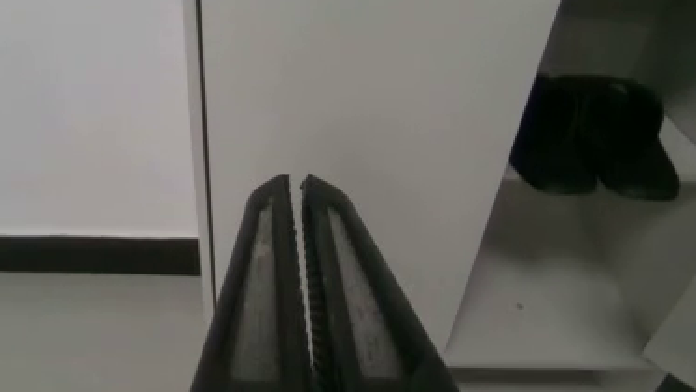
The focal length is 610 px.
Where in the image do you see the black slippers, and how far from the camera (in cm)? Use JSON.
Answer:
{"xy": [596, 137], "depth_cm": 59.6}

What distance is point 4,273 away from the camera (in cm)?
78.7

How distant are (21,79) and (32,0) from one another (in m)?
0.094

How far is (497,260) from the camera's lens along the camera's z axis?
75.2 centimetres

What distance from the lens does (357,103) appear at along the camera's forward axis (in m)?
0.422

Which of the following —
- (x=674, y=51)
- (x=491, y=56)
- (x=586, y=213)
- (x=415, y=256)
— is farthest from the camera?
(x=586, y=213)

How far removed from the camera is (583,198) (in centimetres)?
82.1

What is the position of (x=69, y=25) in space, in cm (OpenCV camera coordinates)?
(-29.2, -18.0, 61.1)

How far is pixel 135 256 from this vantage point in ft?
2.613

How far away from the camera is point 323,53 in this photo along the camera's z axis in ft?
1.296

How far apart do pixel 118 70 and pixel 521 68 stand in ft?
1.403

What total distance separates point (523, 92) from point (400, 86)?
0.279ft

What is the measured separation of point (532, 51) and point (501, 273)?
1.211 ft

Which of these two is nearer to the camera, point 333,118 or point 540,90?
point 333,118

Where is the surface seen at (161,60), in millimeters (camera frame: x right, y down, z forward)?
(-204, -147, 647)

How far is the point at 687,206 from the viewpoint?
0.625 m

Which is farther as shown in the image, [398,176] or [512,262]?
[512,262]

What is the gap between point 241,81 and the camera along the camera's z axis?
15.63 inches
